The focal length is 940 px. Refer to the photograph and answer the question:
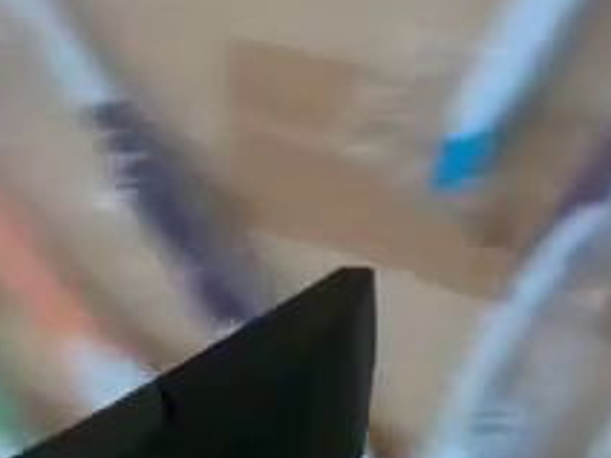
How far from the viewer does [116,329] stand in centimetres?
22.2

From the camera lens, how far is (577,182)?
0.489 ft

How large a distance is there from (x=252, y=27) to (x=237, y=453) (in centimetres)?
11.6

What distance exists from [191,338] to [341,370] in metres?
0.122

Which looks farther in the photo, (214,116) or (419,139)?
(214,116)

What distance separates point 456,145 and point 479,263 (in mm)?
24

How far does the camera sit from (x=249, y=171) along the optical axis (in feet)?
0.613

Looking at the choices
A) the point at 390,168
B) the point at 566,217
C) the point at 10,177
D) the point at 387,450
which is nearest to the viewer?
the point at 566,217

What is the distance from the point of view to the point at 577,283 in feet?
0.503

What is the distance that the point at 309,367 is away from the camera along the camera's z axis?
0.277 ft

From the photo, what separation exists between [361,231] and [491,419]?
42 millimetres

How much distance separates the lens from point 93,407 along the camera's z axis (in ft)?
0.778

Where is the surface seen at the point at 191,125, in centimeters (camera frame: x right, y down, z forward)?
(-2.1, -2.1, 19.1)

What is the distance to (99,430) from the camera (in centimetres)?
7.3

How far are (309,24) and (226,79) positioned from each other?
22mm

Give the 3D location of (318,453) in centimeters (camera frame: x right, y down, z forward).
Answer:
(0.2, 2.0, 8.8)

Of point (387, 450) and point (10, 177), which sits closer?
point (387, 450)

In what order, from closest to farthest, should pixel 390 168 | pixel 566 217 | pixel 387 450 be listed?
pixel 566 217 → pixel 390 168 → pixel 387 450

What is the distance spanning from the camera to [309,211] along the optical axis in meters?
0.183

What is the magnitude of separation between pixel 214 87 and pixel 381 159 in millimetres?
37

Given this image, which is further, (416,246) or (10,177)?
(10,177)

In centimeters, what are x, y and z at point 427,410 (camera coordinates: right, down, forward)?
(2.4, 3.5, 18.5)

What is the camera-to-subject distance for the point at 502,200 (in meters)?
0.158
